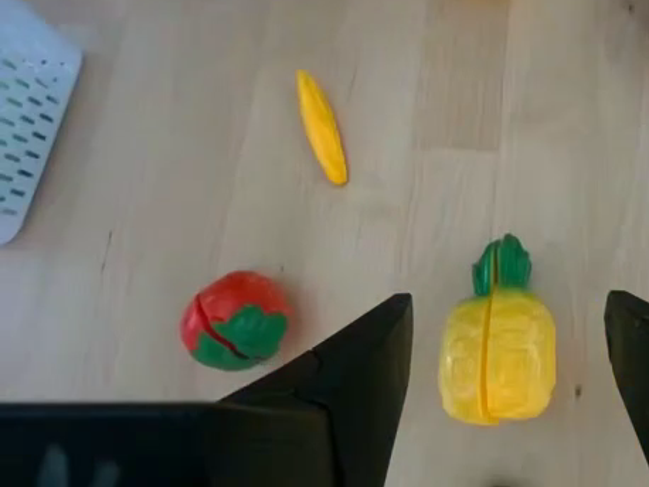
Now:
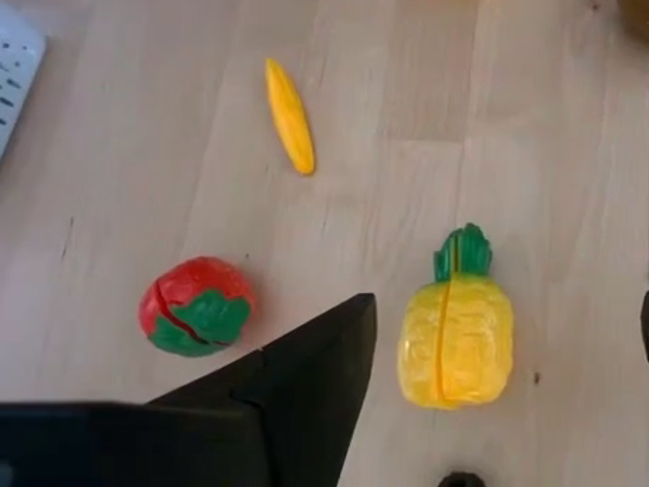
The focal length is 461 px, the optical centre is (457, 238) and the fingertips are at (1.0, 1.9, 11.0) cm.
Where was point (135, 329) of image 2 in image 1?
[177, 344]
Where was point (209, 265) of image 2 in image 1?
[246, 280]
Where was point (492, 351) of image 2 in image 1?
[536, 368]
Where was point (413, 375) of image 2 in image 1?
[456, 392]
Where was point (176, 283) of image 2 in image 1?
[216, 299]
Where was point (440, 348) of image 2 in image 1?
[484, 366]
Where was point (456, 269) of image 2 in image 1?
[496, 282]
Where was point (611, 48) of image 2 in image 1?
[648, 50]
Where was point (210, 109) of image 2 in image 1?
[242, 122]
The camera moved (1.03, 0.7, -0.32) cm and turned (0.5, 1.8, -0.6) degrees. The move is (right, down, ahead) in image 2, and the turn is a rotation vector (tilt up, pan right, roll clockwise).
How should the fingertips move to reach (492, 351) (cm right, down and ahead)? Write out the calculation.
In image 1: (536, 368)
Lens distortion: small
With the camera's turn undone = (536, 368) rotated by (-0.5, -1.8, 0.6) degrees = (520, 372)
Disparity in x = 520 - 492 = 28 px
Pixels from centre = 520 - 457 = 63 px
Depth = (focal length * move right - pixels from centre * move ahead) / disparity = (461 * 1.03 - 63 * (-0.32)) / 28 = (474.83 - (-20.16)) / 28 = 494.99 / 28 = 17.7 cm
Right of the camera = (x - centre x) * depth / focal length = (492 - 457) * 17.7 / 461 = 1.3 cm
Down from the camera = (y - centre y) * depth / focal length = (351 - 238) * 17.7 / 461 = 4.3 cm
From the fingertips = (right, down, depth) - fingertips = (1.3, 4.3, 17.7) - (1.0, 1.9, 11.0) = (0.3, 2.4, 6.7) cm
Is that point where the fingertips would close? no
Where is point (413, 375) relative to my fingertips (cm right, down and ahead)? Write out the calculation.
In image 1: (456, 392)
Lens distortion: small
With the camera's turn undone = (456, 392) rotated by (-0.5, -1.8, 0.6) degrees = (440, 396)
Disparity in x = 440 - 413 = 27 px
Pixels from centre = 440 - 457 = -17 px
Depth = (focal length * move right - pixels from centre * move ahead) / disparity = (461 * 1.03 - (-17) * (-0.32)) / 27 = (474.83 - 5.44) / 27 = 469.39 / 27 = 17.4 cm
Right of the camera = (x - centre x) * depth / focal length = (413 - 457) * 17.4 / 461 = -1.7 cm
Down from the camera = (y - centre y) * depth / focal length = (375 - 238) * 17.4 / 461 = 5.2 cm
From the fingertips = (right, down, depth) - fingertips = (-1.7, 5.2, 17.4) - (1.0, 1.9, 11.0) = (-2.7, 3.3, 6.4) cm
Is that point where the fingertips would close? no
